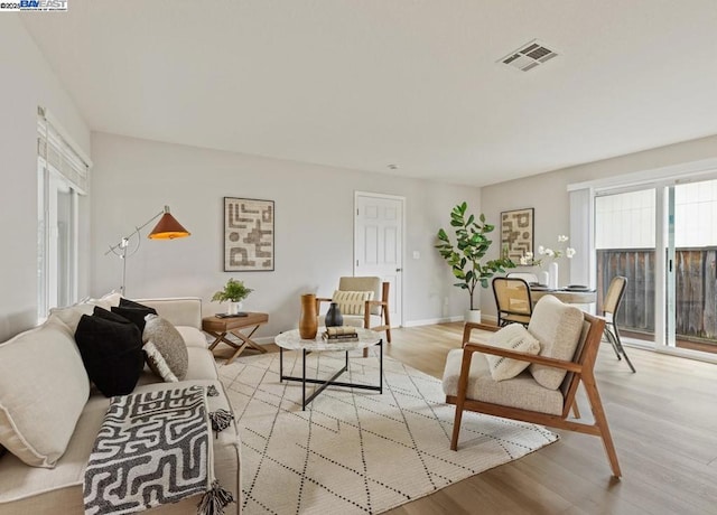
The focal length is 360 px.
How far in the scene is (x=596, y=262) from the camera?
16.2 feet

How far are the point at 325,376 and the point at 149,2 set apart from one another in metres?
2.82

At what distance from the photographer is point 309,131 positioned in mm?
3729

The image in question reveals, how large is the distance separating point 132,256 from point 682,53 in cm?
489

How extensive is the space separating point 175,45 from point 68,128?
1.40 metres

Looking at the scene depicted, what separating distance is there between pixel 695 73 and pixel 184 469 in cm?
369

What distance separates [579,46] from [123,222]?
4.28m

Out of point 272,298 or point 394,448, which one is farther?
point 272,298

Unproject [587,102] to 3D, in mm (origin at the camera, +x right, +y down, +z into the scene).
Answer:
(1872, -1268, 2977)

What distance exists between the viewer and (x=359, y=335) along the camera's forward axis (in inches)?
114

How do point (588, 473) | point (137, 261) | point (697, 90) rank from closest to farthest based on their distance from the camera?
point (588, 473) → point (697, 90) → point (137, 261)

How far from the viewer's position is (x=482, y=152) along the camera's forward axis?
174 inches

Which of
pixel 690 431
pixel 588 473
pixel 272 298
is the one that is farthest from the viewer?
pixel 272 298

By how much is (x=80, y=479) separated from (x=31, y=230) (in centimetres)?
173

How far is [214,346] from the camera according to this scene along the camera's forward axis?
12.5 feet

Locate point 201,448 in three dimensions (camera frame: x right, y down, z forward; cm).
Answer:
(-49, 60, 114)

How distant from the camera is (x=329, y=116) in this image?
334 centimetres

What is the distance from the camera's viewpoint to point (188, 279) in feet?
13.7

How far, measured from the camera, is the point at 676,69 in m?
2.46

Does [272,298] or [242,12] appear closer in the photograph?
[242,12]

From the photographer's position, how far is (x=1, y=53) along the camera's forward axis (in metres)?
1.77

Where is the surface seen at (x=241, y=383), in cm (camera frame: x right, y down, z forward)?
(-98, 105, 305)
